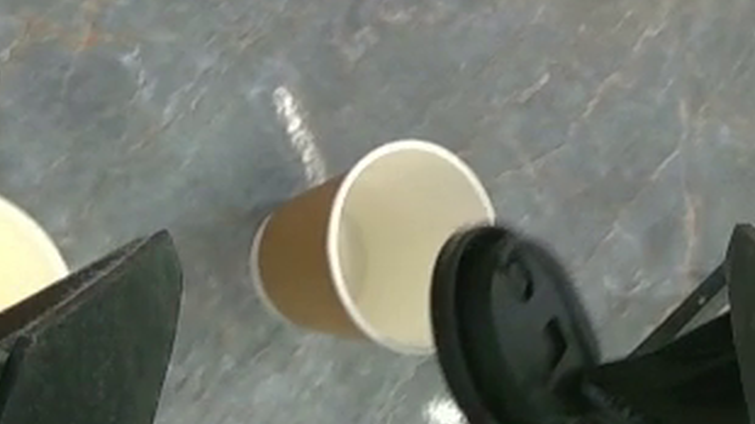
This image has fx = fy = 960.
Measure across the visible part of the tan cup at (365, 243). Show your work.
Physical size ≈ 8.9 cm
Opposite edges: (326, 332), (412, 141)
Apparent size = √((412 - 326)² + (332 - 141)²) = 209 px
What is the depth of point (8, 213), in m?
0.295
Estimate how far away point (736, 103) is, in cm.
73.6
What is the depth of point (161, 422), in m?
0.407
